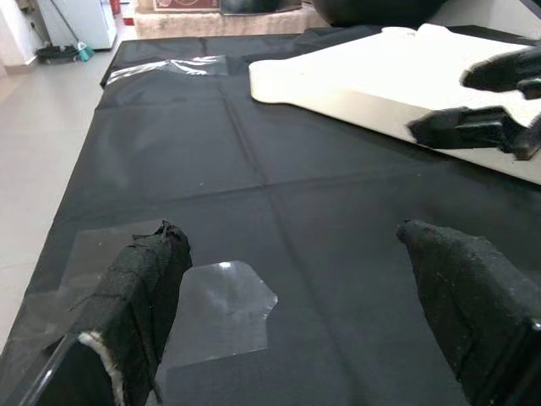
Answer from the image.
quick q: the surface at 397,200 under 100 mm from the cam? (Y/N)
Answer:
N.
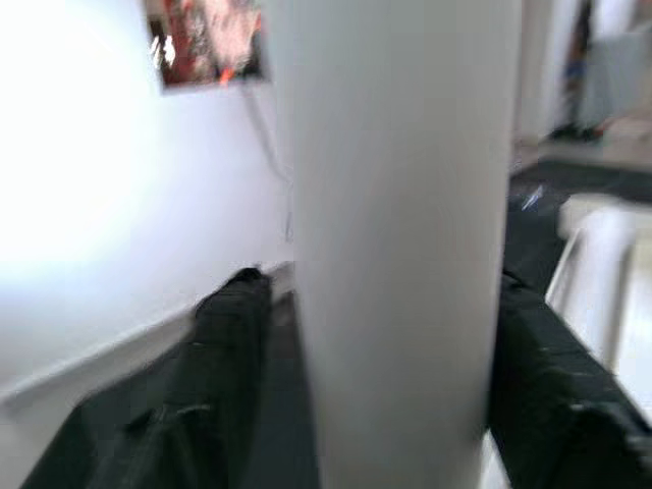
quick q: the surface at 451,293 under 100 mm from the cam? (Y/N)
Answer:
Y.
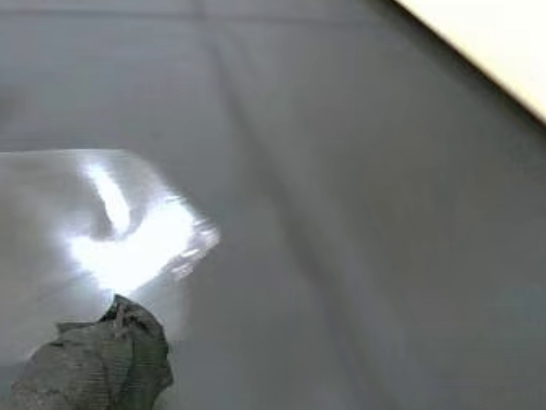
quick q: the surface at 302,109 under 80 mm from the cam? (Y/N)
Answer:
N.
